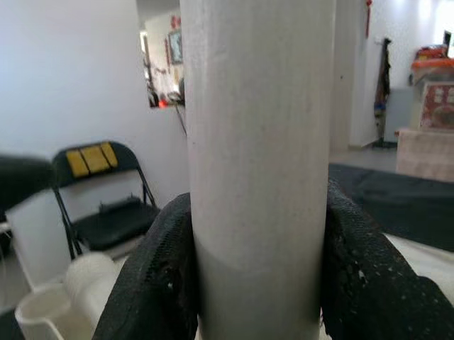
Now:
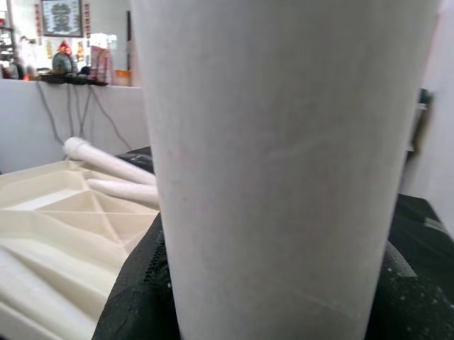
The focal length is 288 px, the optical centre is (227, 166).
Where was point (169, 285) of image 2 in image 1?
moved
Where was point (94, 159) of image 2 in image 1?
hidden
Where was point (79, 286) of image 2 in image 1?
out of view
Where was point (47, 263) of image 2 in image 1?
out of view
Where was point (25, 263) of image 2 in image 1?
out of view
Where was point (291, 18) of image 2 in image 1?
out of view
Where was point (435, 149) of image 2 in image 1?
out of view
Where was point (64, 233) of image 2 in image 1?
out of view
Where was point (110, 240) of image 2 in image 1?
out of view
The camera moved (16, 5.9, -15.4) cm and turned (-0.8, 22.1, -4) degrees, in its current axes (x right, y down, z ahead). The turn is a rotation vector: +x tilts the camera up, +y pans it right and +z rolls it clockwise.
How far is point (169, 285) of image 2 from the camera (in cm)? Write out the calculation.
Same point in image 1: it moved, so can't triangulate
Depth by eye ≈ 6.5 cm
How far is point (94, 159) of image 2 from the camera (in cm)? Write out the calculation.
Same point in image 1: hidden, so can't triangulate
Depth by eye ≈ 55.8 cm
